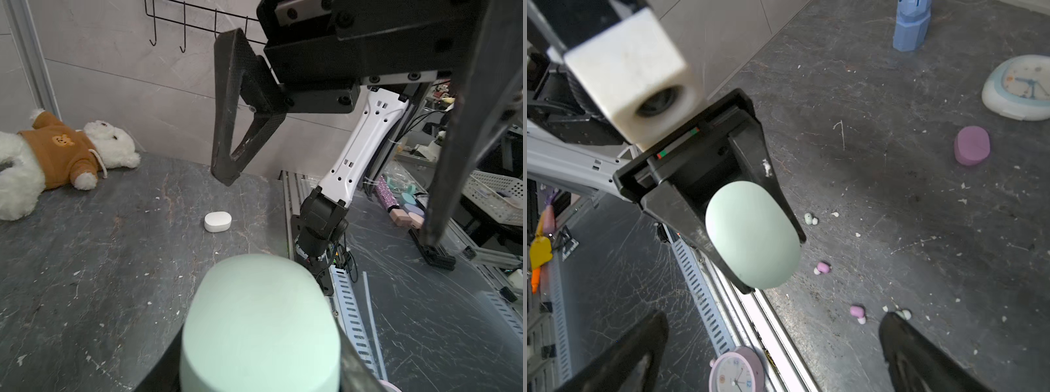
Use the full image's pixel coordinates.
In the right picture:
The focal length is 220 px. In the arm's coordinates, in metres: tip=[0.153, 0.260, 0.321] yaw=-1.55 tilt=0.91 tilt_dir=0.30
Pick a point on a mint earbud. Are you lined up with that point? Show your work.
Mint earbud: at (810, 219)
Going straight down, the gripper lands at: (834, 301)
Gap right in the picture: about -0.028 m
Gap up in the picture: about 0.133 m
Picture right, in the arm's axes = (cos(yaw), sin(yaw)) = (cos(-1.55), sin(-1.55)) = (0.021, -1.000)
Picture up, in the arm's axes = (-sin(yaw), cos(yaw)) = (1.000, 0.021)
Move = gap right * picture right + gap up * picture up = -0.028 * (0.021, -1.000) + 0.133 * (1.000, 0.021) = (0.132, 0.031) m
Goal = tip + move = (0.153, 0.260) + (0.132, 0.031) = (0.285, 0.291) m
Distance to move = sqrt(0.132^2 + 0.031^2) = 0.136 m
Lined up (within 0.02 m)? 0.136 >= 0.02, so no
